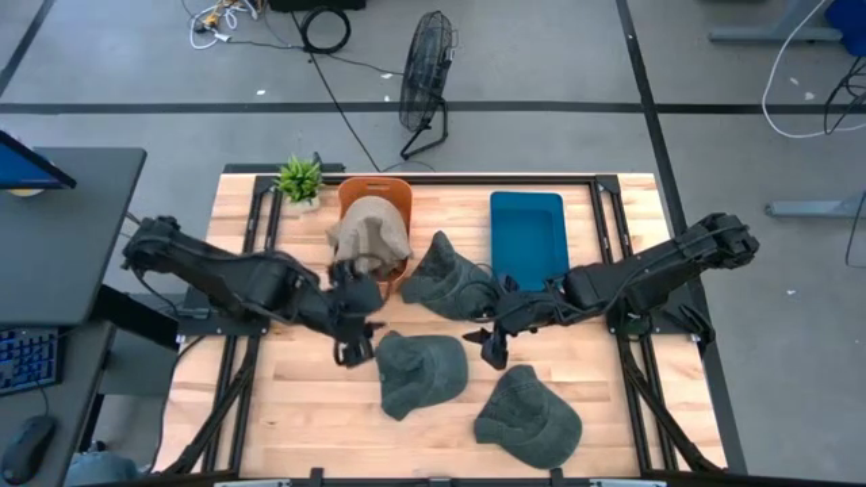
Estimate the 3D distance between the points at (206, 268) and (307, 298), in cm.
14.7
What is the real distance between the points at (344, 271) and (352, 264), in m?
0.018
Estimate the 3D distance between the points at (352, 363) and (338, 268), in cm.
16.1
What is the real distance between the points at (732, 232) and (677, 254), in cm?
11.4
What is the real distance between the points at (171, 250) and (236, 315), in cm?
33.0
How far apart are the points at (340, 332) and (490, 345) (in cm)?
27.6
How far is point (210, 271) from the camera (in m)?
0.592
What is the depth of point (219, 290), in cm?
85.4
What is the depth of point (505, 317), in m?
0.674
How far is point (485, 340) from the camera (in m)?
0.747
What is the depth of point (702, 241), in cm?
64.1
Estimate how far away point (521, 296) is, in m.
0.660
